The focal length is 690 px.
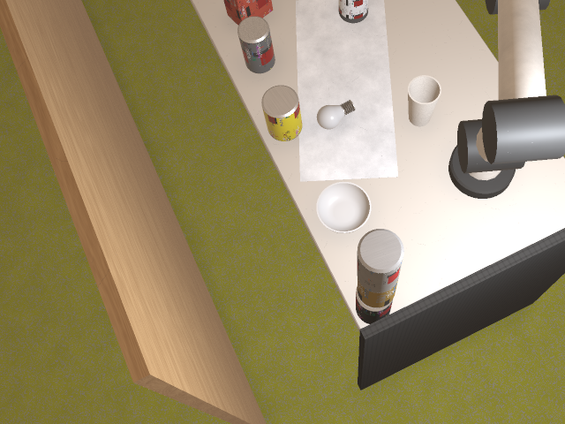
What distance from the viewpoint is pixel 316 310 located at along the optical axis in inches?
78.77

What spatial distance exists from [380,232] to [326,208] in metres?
0.409

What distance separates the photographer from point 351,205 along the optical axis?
1383 millimetres

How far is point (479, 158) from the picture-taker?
4.072 ft

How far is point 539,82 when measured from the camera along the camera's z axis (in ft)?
3.572

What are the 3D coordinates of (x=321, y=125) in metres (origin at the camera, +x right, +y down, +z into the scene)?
(0.082, -0.178, 1.427)

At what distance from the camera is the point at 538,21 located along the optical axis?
1.225m

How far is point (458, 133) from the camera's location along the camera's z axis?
130.9 cm

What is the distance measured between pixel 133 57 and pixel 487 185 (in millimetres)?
1456

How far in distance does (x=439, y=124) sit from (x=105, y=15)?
4.841 ft

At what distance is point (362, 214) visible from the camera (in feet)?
4.488

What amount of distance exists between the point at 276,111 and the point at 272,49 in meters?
0.190

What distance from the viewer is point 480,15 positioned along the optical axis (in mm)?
2304

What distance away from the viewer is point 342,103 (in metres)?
1.437

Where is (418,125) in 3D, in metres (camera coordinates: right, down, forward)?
(0.284, -0.180, 1.432)

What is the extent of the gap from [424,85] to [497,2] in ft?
0.683

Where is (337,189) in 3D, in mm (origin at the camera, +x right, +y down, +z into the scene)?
(111, -45, 1383)

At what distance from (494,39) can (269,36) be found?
1134 millimetres
